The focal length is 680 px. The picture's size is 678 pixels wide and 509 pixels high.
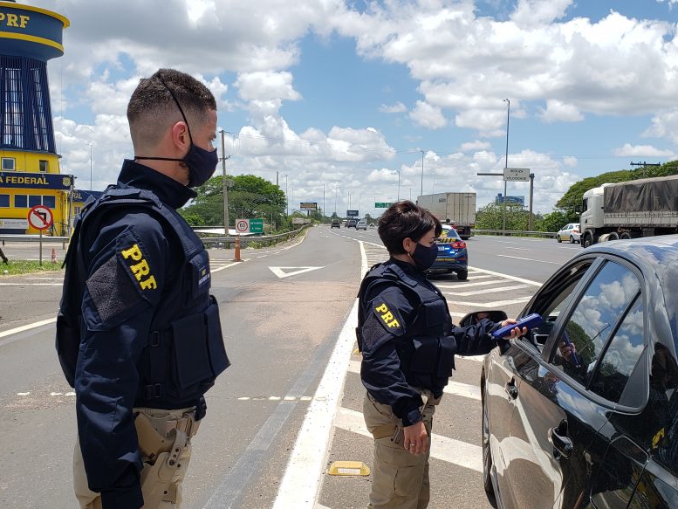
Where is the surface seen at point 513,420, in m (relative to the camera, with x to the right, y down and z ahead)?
(0.79, 0.75, 3.07)

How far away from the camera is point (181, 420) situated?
2.15m

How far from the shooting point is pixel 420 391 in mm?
3094

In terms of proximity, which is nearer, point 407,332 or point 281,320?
point 407,332

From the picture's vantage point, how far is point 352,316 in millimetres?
11146

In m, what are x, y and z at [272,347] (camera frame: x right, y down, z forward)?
(-0.84, 1.17, 8.58)

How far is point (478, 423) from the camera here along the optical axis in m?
5.48

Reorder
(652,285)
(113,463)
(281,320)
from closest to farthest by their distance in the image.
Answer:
(113,463) → (652,285) → (281,320)

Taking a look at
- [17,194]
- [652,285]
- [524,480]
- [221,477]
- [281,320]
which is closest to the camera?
[652,285]

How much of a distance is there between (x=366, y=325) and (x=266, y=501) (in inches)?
60.2

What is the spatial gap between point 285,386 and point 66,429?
2.11 metres

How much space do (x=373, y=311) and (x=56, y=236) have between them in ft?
167

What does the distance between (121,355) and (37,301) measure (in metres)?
12.4

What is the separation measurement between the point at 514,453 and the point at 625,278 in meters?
0.94

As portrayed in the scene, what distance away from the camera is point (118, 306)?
6.18ft

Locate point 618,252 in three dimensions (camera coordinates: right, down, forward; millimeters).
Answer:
(1121, -7, 2712)

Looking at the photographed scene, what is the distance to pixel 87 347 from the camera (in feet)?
6.20

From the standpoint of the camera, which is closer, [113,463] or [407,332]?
[113,463]

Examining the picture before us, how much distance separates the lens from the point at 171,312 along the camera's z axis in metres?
2.05

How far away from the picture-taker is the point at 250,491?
403 cm

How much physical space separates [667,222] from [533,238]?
100ft

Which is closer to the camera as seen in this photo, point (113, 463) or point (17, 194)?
point (113, 463)

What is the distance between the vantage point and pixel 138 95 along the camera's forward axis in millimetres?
2271
